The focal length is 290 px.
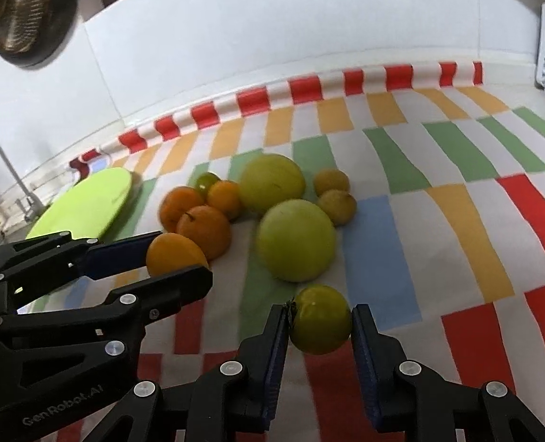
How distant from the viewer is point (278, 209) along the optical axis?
17.7 centimetres

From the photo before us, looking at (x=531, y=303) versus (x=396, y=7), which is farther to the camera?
(x=396, y=7)

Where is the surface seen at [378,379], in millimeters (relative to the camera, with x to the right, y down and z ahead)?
(27, 42, 66)

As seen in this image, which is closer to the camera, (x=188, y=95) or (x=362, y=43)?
(x=362, y=43)

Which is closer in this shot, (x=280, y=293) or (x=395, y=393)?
(x=395, y=393)

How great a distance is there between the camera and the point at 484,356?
0.365 feet

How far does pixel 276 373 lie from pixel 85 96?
51.8cm

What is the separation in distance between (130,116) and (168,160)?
0.476ft

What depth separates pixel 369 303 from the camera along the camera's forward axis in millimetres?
158

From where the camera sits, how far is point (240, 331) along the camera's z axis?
16.9 centimetres

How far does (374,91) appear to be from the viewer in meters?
0.370

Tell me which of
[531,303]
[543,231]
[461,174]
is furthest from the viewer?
[461,174]

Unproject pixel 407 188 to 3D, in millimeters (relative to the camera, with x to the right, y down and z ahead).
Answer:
(108, -27, 217)

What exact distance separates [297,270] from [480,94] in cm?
37.0

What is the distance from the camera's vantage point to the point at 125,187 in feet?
1.056

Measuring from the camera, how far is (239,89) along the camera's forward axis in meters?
0.389

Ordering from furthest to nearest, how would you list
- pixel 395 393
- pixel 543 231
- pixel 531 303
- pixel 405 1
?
pixel 405 1, pixel 543 231, pixel 531 303, pixel 395 393

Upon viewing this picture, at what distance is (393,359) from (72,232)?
387 mm

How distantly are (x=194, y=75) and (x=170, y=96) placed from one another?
2.10 inches

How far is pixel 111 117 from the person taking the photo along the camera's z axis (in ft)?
1.394

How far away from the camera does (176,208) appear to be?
0.229m

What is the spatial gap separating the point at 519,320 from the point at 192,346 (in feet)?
0.655

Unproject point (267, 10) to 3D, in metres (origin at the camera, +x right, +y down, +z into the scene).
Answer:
(-0.019, -0.282, 0.321)
